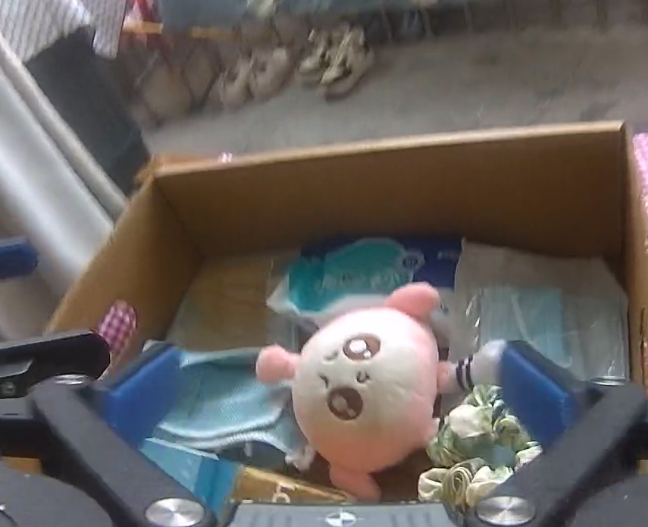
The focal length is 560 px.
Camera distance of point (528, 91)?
~1.40m
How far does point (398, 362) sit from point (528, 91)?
~1.31m
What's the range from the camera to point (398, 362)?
~0.31m
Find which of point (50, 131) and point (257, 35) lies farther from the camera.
point (257, 35)
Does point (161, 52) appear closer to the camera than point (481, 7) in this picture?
no
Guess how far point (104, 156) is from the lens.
~1.57m
